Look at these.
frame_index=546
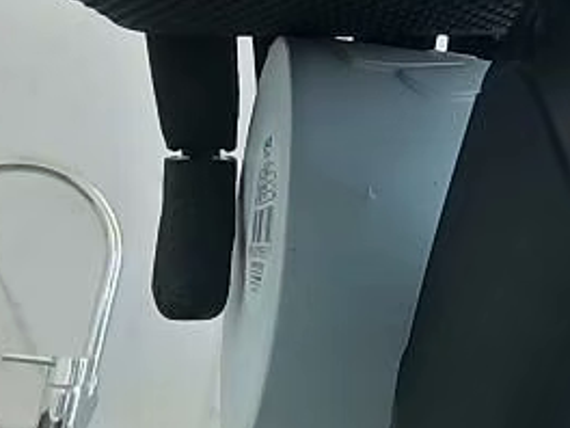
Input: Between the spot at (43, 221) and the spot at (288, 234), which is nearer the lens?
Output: The spot at (288, 234).
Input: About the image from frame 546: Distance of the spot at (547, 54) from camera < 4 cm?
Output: No.
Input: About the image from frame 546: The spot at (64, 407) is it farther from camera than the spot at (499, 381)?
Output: Yes.
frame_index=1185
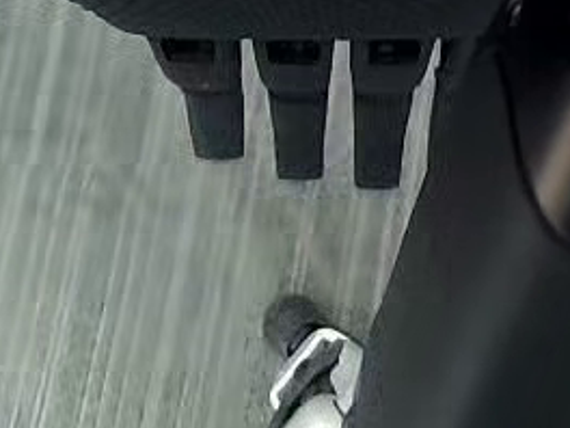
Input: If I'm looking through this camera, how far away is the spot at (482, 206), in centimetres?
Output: 6.2 cm.
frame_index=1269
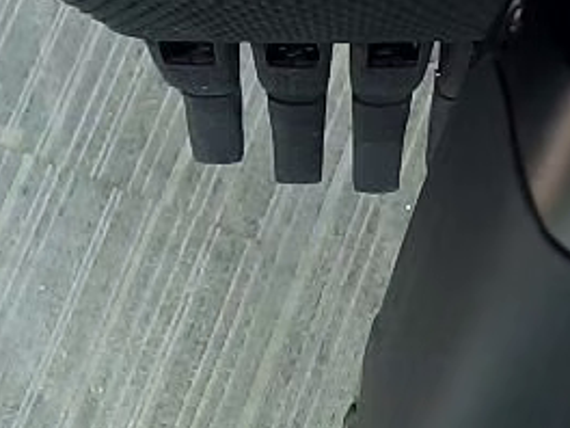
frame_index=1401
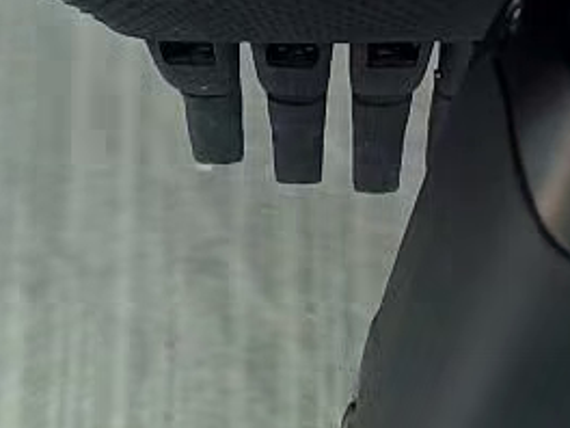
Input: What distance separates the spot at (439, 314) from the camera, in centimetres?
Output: 6.8 cm.
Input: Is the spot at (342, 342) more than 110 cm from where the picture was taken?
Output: No.
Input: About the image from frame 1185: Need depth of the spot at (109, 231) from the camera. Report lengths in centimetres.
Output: 60.9 cm.
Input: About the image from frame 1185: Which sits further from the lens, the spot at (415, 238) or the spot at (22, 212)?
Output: The spot at (22, 212).
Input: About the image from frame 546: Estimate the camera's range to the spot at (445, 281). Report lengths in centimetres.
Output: 7.4 cm.
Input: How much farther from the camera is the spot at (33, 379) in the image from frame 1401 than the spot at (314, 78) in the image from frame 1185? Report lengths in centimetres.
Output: 47.5 cm.
